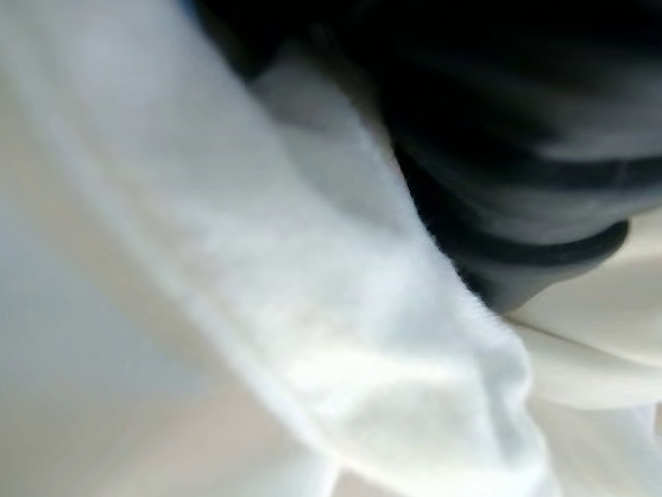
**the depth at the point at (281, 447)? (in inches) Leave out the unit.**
2.9

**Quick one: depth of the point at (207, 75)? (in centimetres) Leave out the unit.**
6.5

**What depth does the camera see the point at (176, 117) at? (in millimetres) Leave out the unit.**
65

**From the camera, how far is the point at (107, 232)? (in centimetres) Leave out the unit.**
6.8

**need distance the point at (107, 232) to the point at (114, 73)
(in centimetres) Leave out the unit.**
2.6

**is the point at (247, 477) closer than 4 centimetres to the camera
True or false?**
False.

